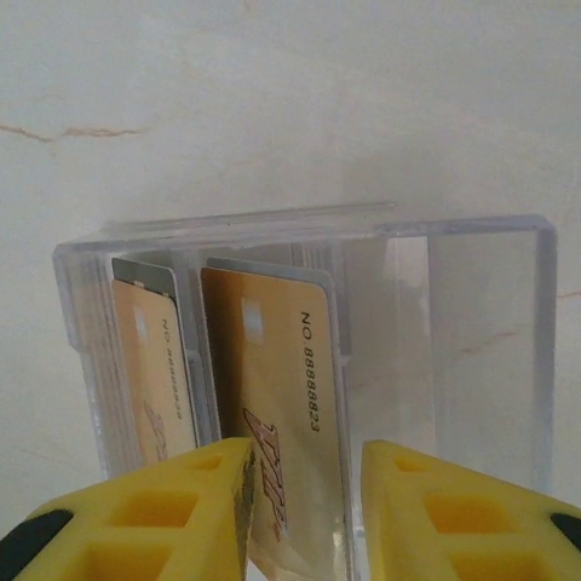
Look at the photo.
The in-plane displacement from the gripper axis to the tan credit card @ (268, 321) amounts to 0.009 m left and 0.021 m up.
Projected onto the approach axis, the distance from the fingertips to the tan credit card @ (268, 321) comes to 0.018 m.
